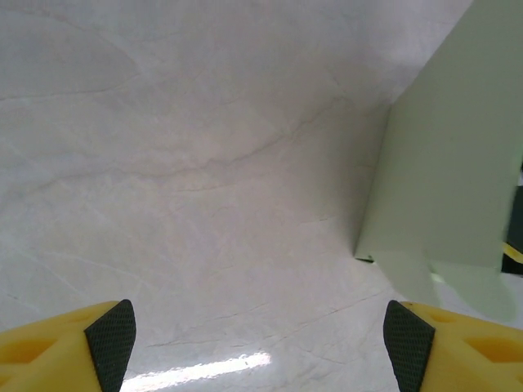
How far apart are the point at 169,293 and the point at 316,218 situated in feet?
0.412

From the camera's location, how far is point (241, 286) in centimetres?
22.6

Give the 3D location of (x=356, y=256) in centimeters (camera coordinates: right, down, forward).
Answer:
(8.7, 5.2, 27.9)

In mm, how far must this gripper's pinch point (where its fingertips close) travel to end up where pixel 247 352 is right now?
157

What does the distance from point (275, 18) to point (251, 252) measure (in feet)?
0.568

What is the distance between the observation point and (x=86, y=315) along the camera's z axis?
0.257ft

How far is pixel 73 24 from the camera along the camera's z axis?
17.2 centimetres

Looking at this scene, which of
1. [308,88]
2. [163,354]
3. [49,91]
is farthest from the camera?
[308,88]

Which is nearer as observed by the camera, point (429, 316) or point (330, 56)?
point (429, 316)

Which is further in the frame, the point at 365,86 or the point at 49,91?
the point at 365,86

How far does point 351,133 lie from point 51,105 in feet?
0.717

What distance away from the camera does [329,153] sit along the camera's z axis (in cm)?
26.5

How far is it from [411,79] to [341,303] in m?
0.228

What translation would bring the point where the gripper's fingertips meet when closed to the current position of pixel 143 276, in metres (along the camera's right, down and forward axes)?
(-0.069, 0.013, 0.100)

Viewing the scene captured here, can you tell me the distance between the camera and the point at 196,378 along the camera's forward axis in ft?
0.694

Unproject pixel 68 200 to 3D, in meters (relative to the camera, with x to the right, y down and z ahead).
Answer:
(-0.102, 0.002, 0.173)

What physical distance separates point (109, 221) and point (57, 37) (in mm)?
102

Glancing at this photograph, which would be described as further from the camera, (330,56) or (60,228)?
(330,56)

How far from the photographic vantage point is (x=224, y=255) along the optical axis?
0.220 metres

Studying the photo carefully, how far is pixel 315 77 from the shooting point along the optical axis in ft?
0.837

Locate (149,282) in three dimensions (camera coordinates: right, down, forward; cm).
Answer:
(-6.5, 5.2, 19.5)

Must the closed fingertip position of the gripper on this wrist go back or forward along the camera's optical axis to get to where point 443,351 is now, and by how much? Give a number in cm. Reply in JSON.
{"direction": "back", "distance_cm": 2.7}

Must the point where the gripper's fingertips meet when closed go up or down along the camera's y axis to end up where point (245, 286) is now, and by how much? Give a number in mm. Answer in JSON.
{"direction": "down", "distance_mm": 28}

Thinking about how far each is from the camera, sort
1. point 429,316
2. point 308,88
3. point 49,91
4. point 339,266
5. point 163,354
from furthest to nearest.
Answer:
point 339,266, point 308,88, point 163,354, point 49,91, point 429,316

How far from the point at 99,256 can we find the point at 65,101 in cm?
8.7

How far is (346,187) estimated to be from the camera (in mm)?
274

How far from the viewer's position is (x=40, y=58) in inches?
6.50
